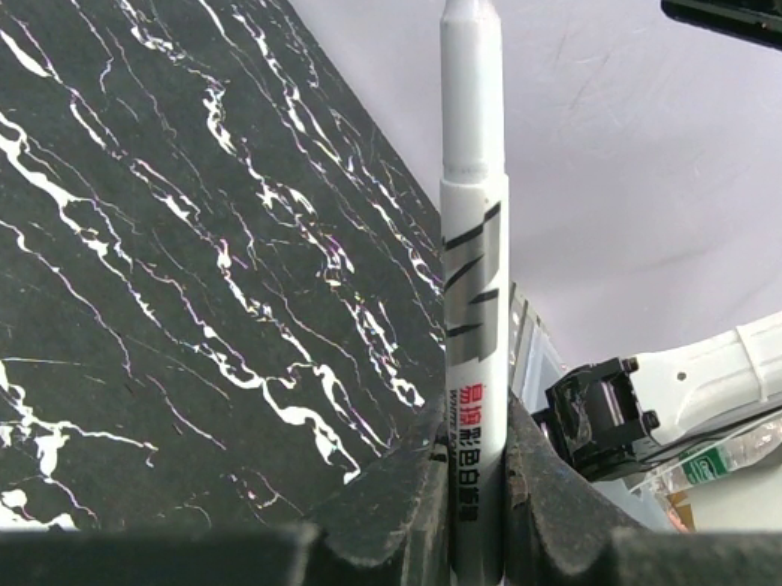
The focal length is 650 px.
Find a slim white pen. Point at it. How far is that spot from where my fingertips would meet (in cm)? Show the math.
Where the fingertips would meet: pixel (477, 412), depth ≈ 14.9 cm
Slim white pen: pixel (474, 254), depth ≈ 9.5 cm
Forward = object depth − fingertip depth = 9.5 − 14.9 = -5.4 cm
Right of the fingertips ≈ 0.0 cm
Down from the fingertips ≈ -2.9 cm
Total distance = √(forward² + right² + down²) = √((-5.4)² + 0.0² + (-2.9)²) = 6.1 cm
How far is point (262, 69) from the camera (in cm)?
52.4
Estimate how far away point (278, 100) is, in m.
0.527
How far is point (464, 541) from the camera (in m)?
0.109
